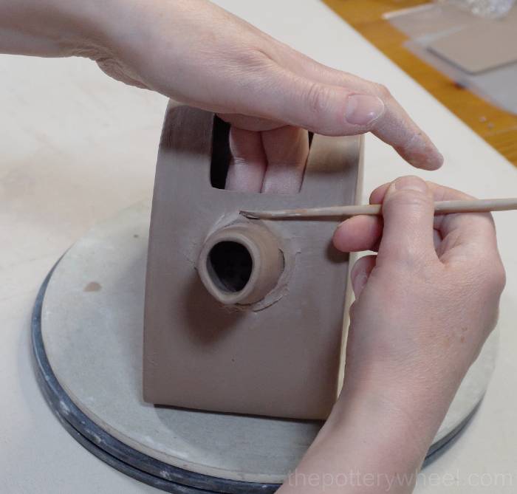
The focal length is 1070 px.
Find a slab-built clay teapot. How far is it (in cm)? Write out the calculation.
Location: (243, 280)
Edge pixels: (218, 119), (252, 413)
Size in the image = √((252 - 218)² + (413 - 119)²) = 296 px
Physical size ≈ 17.5 cm
Depth = focal length × physical size / size in the image = 1070 × 17.5 / 296 = 63.3 cm
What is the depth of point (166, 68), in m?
0.618
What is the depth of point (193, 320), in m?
0.639
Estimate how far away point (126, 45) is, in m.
0.631
